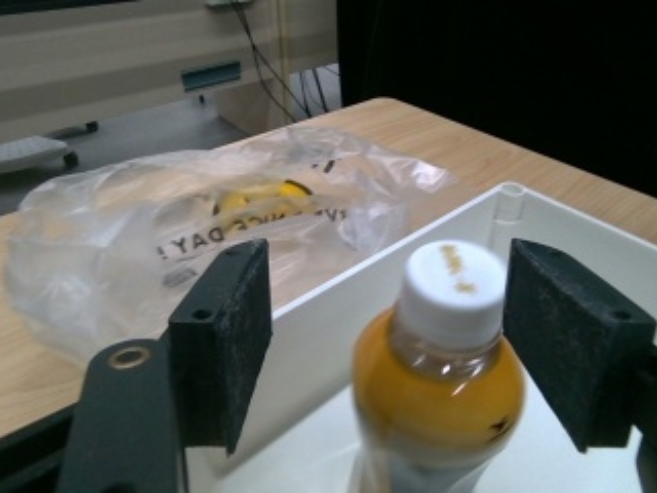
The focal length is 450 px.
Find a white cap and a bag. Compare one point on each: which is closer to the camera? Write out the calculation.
White cap: at (450, 298), depth ≈ 12.2 cm
Bag: at (128, 224), depth ≈ 29.3 cm
Comparison: 12.2 < 29.3
Answer: white cap
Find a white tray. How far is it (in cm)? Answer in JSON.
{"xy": [294, 457], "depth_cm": 24.9}
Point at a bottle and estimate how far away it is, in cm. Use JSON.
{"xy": [438, 381], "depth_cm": 13.5}
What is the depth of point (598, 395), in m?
0.072
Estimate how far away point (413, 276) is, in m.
0.137
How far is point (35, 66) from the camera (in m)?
1.176
